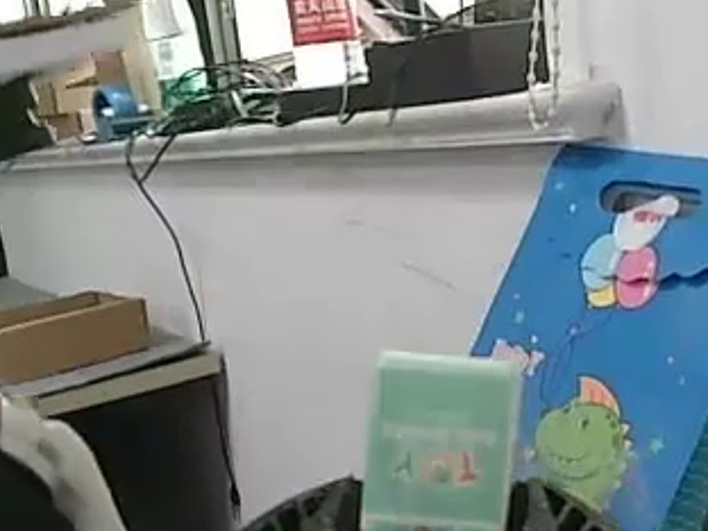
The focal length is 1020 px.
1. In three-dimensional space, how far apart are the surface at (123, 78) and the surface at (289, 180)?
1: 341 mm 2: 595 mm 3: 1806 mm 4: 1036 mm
2
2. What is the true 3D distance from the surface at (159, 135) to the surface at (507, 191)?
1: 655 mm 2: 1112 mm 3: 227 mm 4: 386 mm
1
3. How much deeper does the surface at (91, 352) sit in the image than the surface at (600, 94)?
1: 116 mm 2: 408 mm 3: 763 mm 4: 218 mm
3
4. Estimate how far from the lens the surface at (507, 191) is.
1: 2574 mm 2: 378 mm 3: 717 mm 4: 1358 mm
3
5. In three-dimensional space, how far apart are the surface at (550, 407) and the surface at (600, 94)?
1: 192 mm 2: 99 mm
1
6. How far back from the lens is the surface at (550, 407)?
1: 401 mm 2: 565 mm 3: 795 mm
2
